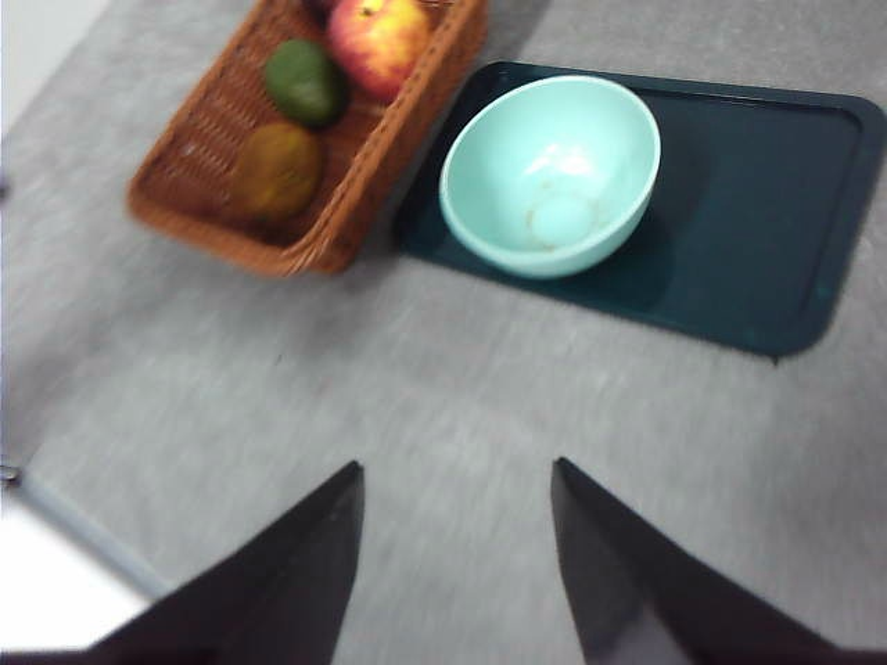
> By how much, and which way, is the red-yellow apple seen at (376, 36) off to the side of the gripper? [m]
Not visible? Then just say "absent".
Left 0.052 m.
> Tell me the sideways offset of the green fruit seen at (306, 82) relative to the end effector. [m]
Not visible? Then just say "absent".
Left 0.106 m.
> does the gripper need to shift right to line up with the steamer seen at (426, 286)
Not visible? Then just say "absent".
absent
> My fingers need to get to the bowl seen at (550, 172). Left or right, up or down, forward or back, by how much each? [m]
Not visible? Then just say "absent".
Right 0.061 m; up 0.022 m; forward 0.301 m.
